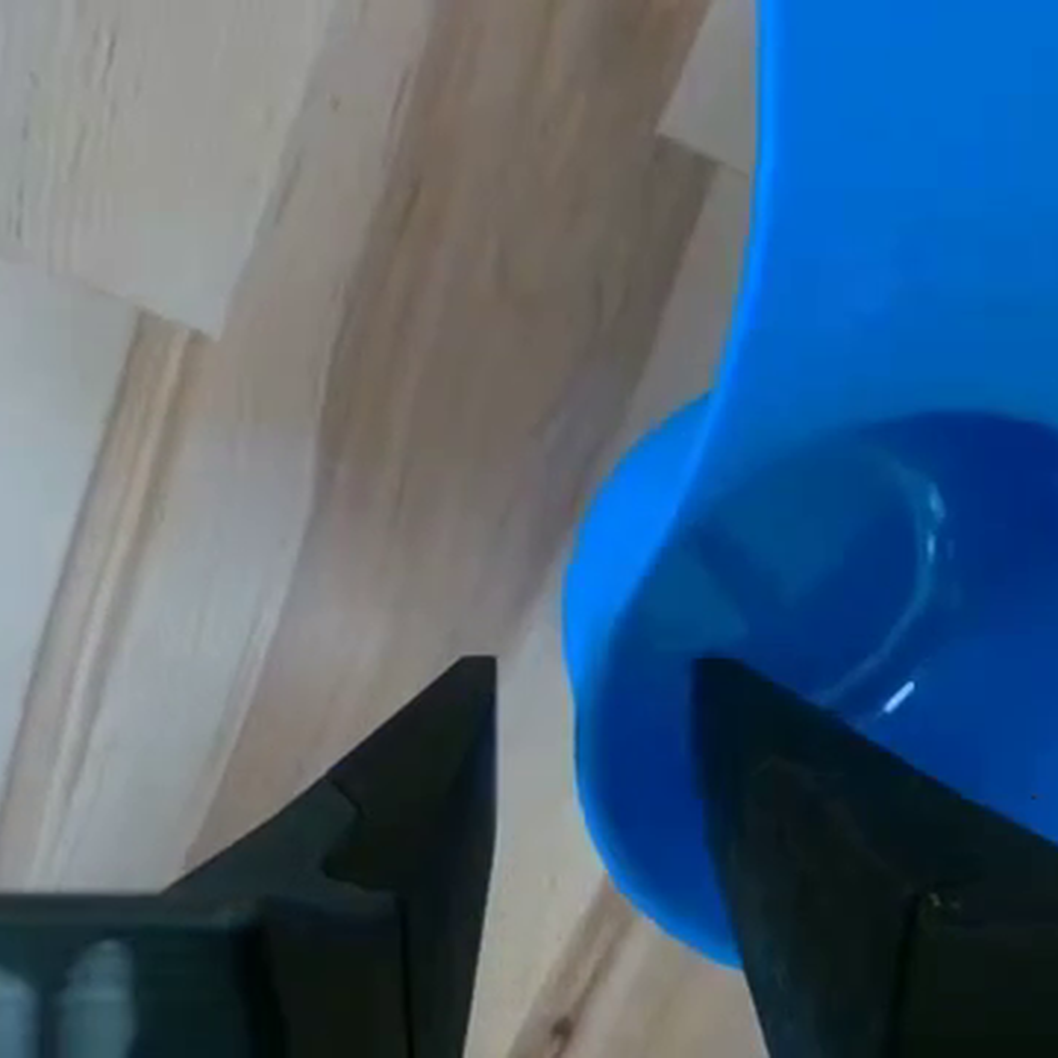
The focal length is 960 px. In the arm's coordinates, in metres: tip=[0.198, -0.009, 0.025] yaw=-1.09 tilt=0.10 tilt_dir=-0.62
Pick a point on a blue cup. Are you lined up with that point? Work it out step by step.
Blue cup: at (897, 592)
Going straight down, the gripper lands at: (609, 703)
Gap right in the image ≈ 0.049 m
Gap up in the image ≈ 0.001 m
Image right, in the arm's axes = (cos(yaw), sin(yaw)) = (cos(-1.09), sin(-1.09)) = (0.462, -0.887)
Image up, in the arm's axes = (-sin(yaw), cos(yaw)) = (0.887, 0.462)
Move = gap right · image right + gap up · image up = 0.049 · (0.462, -0.887) + 0.001 · (0.887, 0.462) = (0.024, -0.043) m
Goal = tip + move = (0.198, -0.009) + (0.024, -0.043) = (0.222, -0.052) m
Length of the move = √(0.024² + (-0.043)²) = 0.049 m
Lined up (within 0.02 m)? 0.049 ≥ 0.02, so no
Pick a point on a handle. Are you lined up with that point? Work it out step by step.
Handle: at (927, 177)
Going straight down, the gripper lands at: (609, 703)
Gap right in the image ≈ 0.028 m
Gap up in the image ≈ 0.056 m
Image right, in the arm's axes = (cos(yaw), sin(yaw)) = (cos(-1.09), sin(-1.09)) = (0.462, -0.887)
Image up, in the arm's axes = (-sin(yaw), cos(yaw)) = (0.887, 0.462)
Move = gap right · image right + gap up · image up = 0.028 · (0.462, -0.887) + 0.056 · (0.887, 0.462) = (0.063, 0.001) m
Goal = tip + move = (0.198, -0.009) + (0.063, 0.001) = (0.261, -0.008) m
Length of the move = √(0.063² + 0.001²) = 0.063 m
Lined up (within 0.02 m)? 0.063 ≥ 0.02, so no
